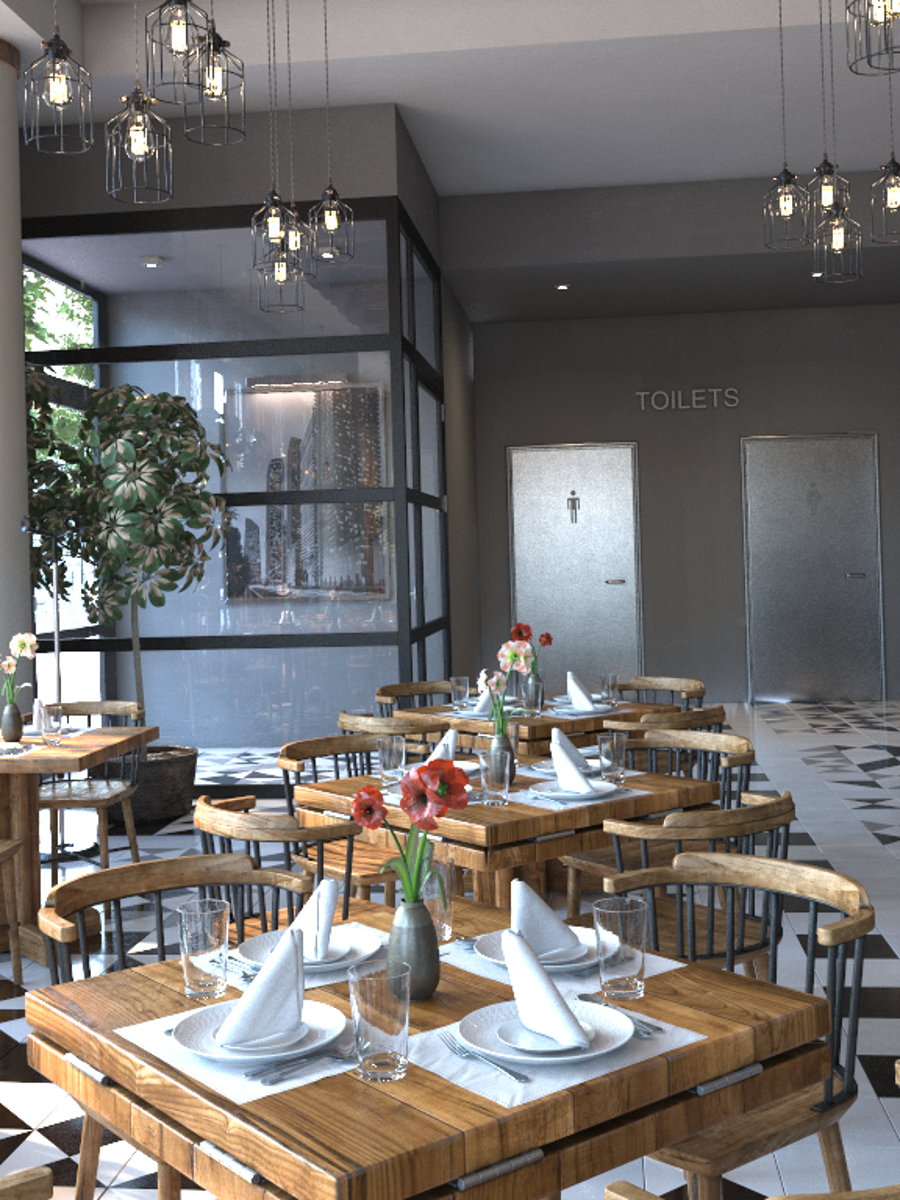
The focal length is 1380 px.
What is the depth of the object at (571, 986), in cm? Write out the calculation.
Edge pixels: (410, 1057), (702, 1037)
Physical size ≈ 38.8 cm
Apparent size = √((702 - 410)² + (1057 - 1037)²) = 293 px
Distance from the camera = focal length × physical size / apparent size = 1380 × 38.8 / 293 = 182.7 cm
